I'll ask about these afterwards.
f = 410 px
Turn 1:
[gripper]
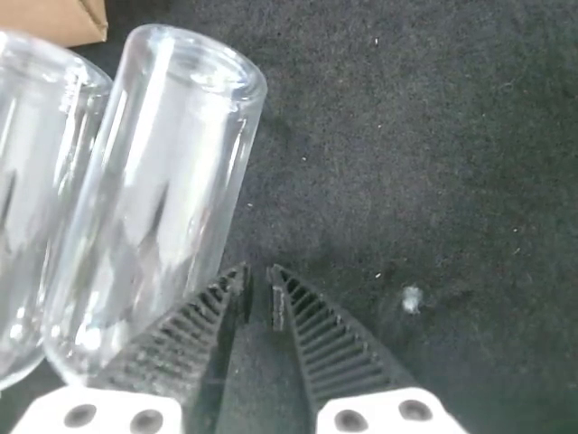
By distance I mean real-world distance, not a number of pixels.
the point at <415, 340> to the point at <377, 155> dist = 6.3 cm
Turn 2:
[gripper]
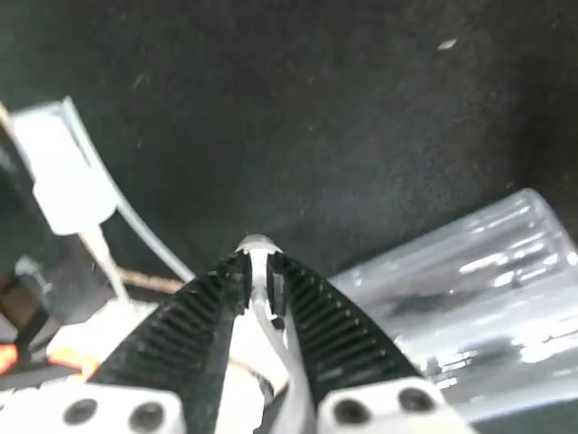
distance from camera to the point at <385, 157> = 13.9 cm
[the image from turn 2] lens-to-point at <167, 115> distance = 14.0 cm
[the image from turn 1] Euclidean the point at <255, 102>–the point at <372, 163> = 4.5 cm
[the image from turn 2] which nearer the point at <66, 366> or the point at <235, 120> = The point at <235, 120>
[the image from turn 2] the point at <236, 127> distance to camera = 13.9 cm
